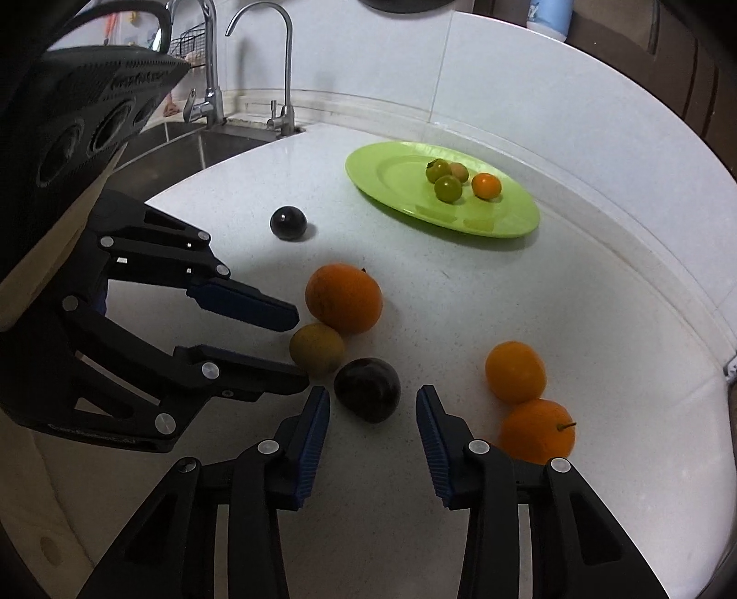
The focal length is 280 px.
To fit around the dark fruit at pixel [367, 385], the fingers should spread 28 millimetres.
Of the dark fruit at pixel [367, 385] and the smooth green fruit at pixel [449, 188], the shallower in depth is the dark fruit.
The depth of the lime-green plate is 291 millimetres.
